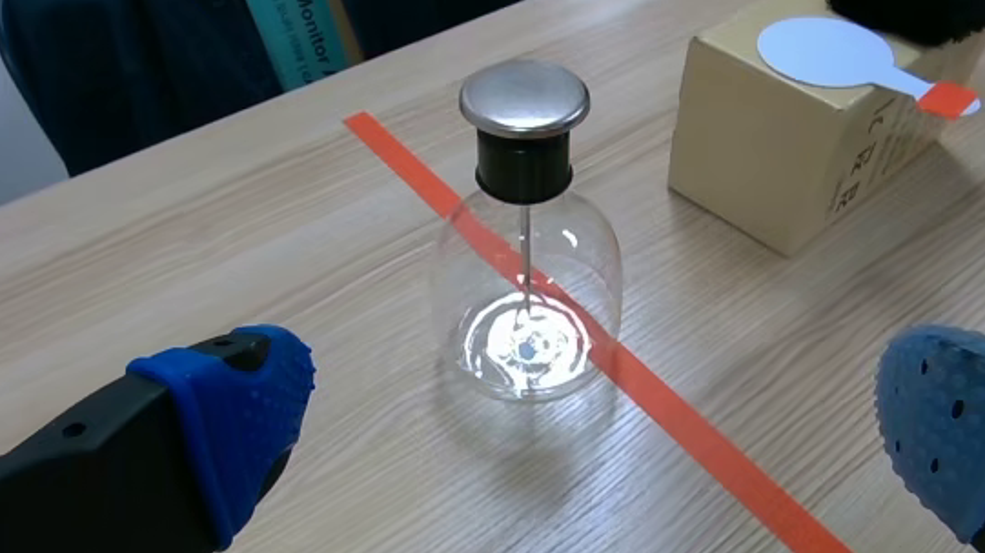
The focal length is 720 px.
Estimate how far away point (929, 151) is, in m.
0.476
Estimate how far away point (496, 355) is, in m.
0.343
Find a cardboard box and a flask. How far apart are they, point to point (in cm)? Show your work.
Cardboard box: at (774, 153), depth ≈ 38.4 cm
Flask: at (523, 293), depth ≈ 32.2 cm
Gap in the image plane ≈ 15.5 cm
Depth gap = 38.4 - 32.2 = 6.2 cm
Distance = √(gap in the image plane² + depth gap²) = √(15.5² + 6.2²) = 16.7 cm
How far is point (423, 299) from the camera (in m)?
0.404
